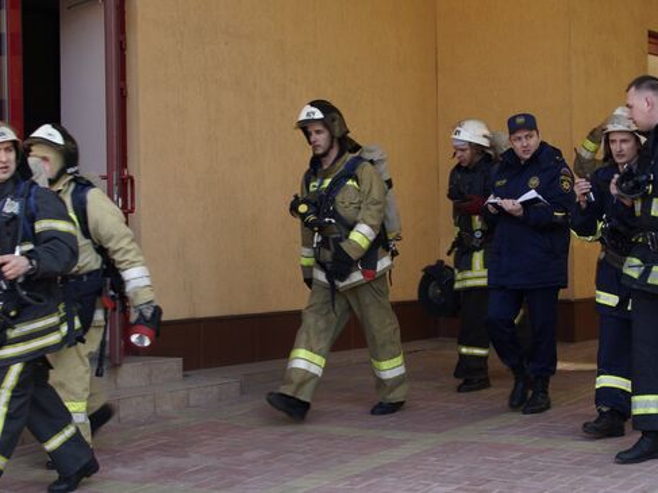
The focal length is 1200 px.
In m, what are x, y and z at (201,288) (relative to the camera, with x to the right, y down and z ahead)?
(-1.03, 0.34, 9.68)

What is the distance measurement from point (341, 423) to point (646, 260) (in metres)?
2.50

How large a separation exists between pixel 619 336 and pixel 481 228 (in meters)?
2.16

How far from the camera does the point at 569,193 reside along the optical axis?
7.79 metres

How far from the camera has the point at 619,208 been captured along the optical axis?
662 centimetres

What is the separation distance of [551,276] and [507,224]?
48cm

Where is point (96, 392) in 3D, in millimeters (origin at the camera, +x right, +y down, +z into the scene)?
(-1372, 862, 7058)

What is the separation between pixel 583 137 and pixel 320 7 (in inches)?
115

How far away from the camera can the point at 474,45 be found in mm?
12322

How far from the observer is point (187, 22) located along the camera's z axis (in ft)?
31.3

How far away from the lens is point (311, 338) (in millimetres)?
7894

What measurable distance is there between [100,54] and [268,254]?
2252mm

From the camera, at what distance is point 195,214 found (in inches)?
379

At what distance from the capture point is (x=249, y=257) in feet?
33.3

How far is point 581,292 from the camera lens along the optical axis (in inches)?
468

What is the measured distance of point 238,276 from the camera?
1004 centimetres

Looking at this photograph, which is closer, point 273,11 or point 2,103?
point 2,103

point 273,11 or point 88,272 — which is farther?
point 273,11

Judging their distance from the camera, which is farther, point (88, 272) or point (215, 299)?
point (215, 299)

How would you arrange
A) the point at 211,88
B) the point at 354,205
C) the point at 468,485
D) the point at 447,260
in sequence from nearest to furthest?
the point at 468,485
the point at 354,205
the point at 211,88
the point at 447,260

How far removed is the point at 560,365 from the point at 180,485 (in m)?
4.94

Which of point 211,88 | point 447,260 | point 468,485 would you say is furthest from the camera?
point 447,260

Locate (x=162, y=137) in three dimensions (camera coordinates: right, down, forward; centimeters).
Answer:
(-130, -85, 932)
